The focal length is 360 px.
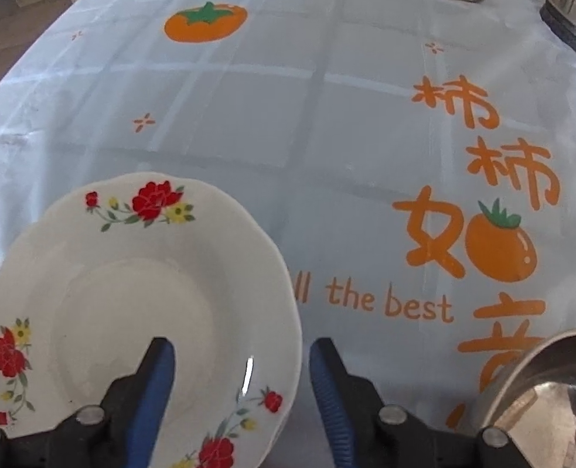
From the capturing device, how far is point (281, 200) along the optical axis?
0.731ft

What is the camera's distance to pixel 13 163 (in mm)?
257

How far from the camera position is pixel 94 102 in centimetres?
28.1

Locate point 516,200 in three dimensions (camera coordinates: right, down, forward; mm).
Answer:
(165, -27, 219)

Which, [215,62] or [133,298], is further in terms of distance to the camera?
[215,62]

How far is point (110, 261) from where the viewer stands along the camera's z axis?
18.5cm

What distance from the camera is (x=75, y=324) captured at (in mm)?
173

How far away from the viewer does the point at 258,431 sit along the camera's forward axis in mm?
127

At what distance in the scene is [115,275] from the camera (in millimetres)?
184

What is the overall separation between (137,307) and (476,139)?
0.859ft

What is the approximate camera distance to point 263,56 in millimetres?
292

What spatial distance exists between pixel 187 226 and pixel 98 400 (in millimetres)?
109

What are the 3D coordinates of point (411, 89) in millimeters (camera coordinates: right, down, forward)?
(104, -119, 268)

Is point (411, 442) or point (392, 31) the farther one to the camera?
point (392, 31)

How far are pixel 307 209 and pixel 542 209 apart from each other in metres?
0.177

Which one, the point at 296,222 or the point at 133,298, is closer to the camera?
the point at 133,298

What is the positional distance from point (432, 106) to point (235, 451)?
0.269m
